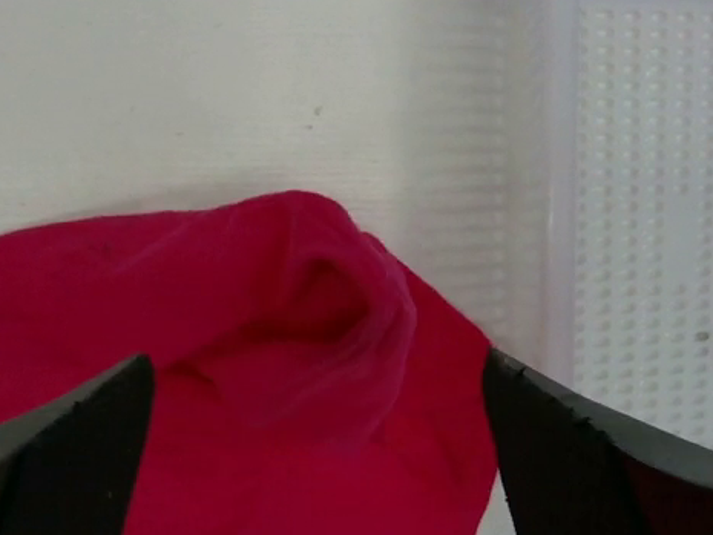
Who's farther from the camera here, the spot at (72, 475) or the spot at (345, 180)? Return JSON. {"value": "spot at (345, 180)"}
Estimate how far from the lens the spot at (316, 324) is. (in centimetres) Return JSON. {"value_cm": 30.1}
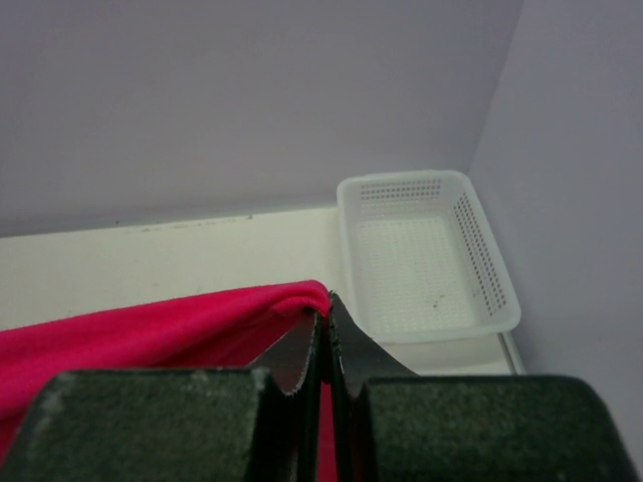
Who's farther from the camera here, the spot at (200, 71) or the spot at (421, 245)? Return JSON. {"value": "spot at (421, 245)"}
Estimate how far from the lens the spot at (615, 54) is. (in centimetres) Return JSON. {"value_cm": 44.8}
